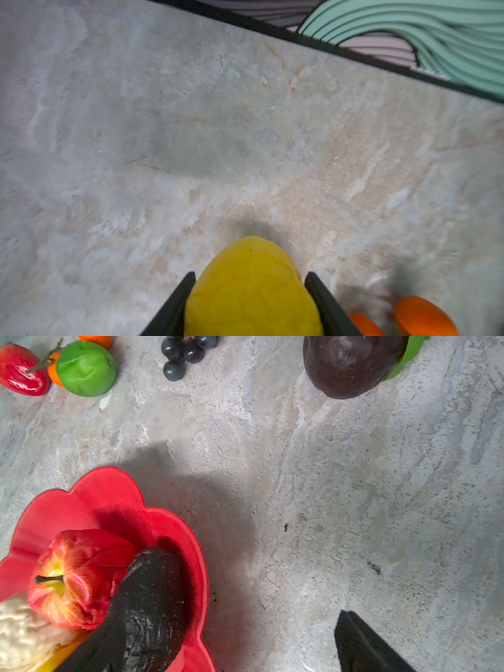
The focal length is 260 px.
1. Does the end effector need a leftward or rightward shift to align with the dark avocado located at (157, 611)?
Left.
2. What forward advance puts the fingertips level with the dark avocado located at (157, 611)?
4.8 cm.
